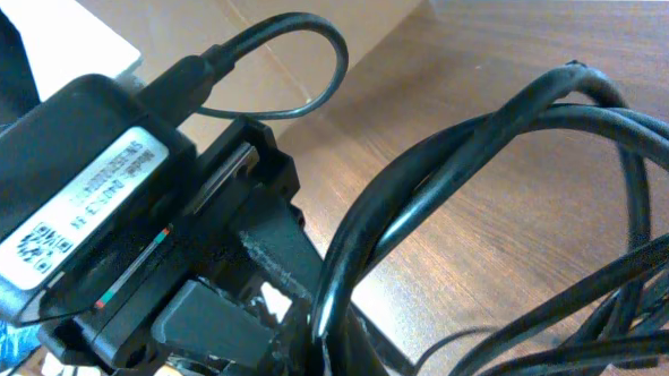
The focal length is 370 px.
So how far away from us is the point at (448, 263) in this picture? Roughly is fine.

469 millimeters.

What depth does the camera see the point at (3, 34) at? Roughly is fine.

113 millimeters.

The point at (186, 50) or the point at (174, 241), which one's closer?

The point at (174, 241).

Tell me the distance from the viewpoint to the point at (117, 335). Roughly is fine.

109 millimeters.

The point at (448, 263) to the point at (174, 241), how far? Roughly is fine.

408 millimeters.

